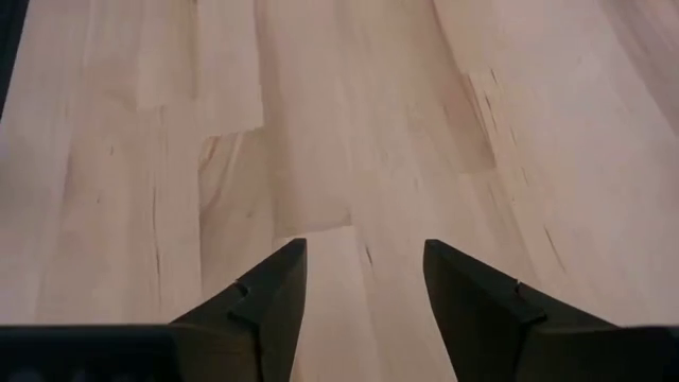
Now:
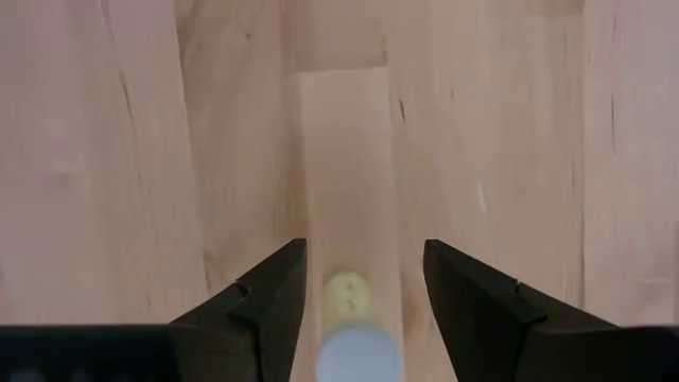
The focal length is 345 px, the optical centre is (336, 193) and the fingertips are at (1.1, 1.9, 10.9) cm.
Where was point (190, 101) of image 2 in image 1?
[204, 265]
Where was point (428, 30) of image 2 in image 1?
[380, 195]
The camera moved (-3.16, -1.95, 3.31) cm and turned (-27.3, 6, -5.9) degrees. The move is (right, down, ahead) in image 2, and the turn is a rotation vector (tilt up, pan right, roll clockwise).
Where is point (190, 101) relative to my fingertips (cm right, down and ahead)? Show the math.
In image 1: (204, 265)
Lens distortion: small
With the camera's turn undone = (204, 265) rotated by (27.3, -6, 5.9) degrees = (158, 79)
Parallax in x = 158 - 190 = -32 px
Pixels from centre = 158 - 336 = -178 px
Depth = (focal length × move right - pixels from centre × move ahead) / parallax = (345 × (-3.16) - (-178) × 3.31) / (-32) = (-1090.2 - (-589.18)) / (-32) = -501.02 / (-32) = 15.7 cm
Right of the camera = (x - centre x) × depth / focal length = (190 - 336) × 15.7 / 345 = -6.6 cm
Down from the camera = (y - centre y) × depth / focal length = (101 - 193) × 15.7 / 345 = -4.2 cm
Offset = (right, down, depth) - fingertips = (-6.6, -4.2, 15.7) - (1.1, 1.9, 10.9) = (-7.7, -6.1, 4.8) cm
Would the fingertips close on that exact spot? no
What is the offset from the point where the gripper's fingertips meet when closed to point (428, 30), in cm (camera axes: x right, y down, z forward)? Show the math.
In image 1: (380, 195)
Lens distortion: small
With the camera's turn undone = (380, 195) rotated by (27.3, -6, 5.9) degrees = (355, 22)
Parallax in x = 355 - 428 = -73 px
Pixels from centre = 355 - 336 = 19 px
Depth = (focal length × move right - pixels from centre × move ahead) / parallax = (345 × (-3.16) - 19 × 3.31) / (-73) = (-1090.2 - 62.89) / (-73) = -1153.09 / (-73) = 15.8 cm
Right of the camera = (x - centre x) × depth / focal length = (428 - 336) × 15.8 / 345 = 4.2 cm
Down from the camera = (y - centre y) × depth / focal length = (30 - 193) × 15.8 / 345 = -7.5 cm
Offset = (right, down, depth) - fingertips = (4.2, -7.5, 15.8) - (1.1, 1.9, 10.9) = (3.1, -9.4, 4.9) cm
Would the fingertips close on that exact spot? no
